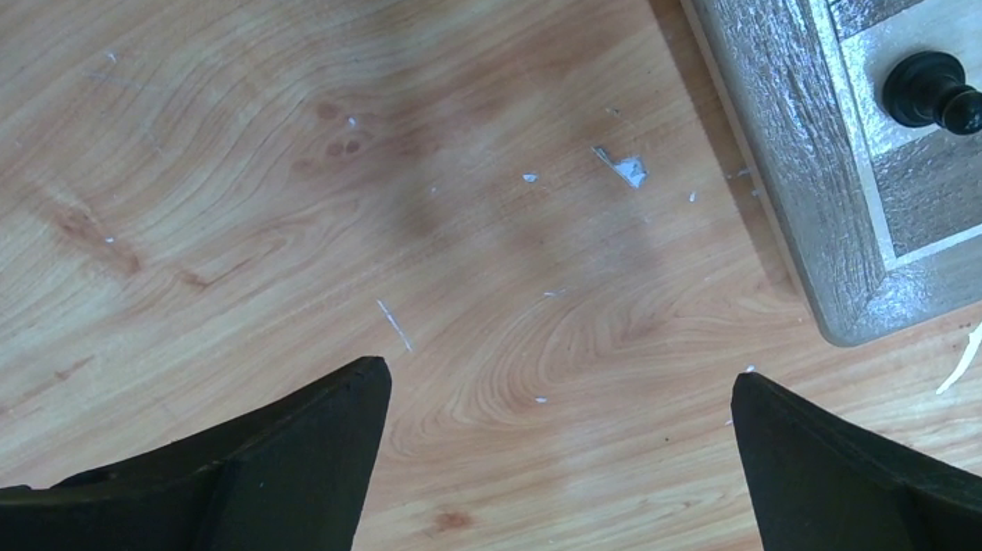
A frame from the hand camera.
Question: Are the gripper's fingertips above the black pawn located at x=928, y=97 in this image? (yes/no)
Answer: No.

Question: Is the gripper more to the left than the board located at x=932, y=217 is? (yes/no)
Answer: Yes.

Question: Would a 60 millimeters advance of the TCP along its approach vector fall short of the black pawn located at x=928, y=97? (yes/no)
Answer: No.

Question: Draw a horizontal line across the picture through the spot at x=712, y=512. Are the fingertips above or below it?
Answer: Above.

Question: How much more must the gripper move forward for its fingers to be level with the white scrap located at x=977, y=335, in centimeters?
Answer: 4.0

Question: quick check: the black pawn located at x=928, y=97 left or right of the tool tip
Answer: right

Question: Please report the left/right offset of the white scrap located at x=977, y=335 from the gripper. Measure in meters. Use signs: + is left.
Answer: -0.140

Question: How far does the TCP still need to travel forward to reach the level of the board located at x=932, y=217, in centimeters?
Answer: 3.0

